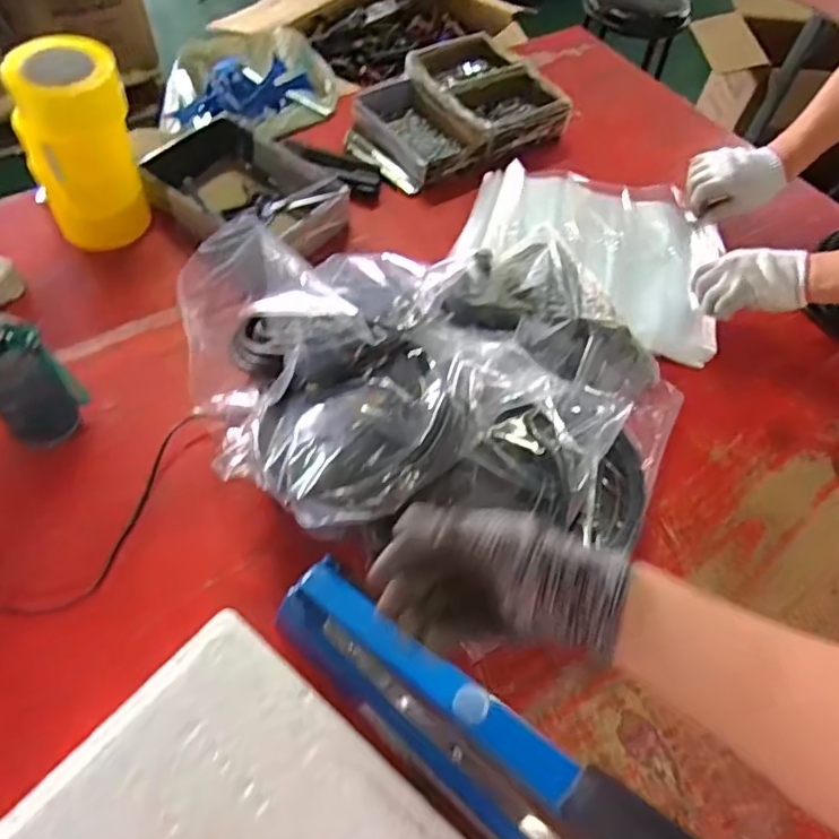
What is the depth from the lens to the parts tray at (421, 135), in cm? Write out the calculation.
Opposite edges: (362, 89), (447, 178)
True span across the line of sight ≈ 20.0 cm
Apparent span = sqrt((447 - 362)^2 + (178 - 89)^2) = 123 px
Focal length ≈ 650 px
Depth = focal length * true span / apparent span = 650 * 20.0 / 123 = 105.7 cm
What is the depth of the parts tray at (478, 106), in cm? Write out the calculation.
Opposite edges: (427, 47), (541, 143)
True span across the line of sight ≈ 25.6 cm
Apparent span = sqrt((541 - 427)^2 + (143 - 47)^2) = 149 px
Depth = focal length * true span / apparent span = 650 * 25.6 / 149 = 111.7 cm
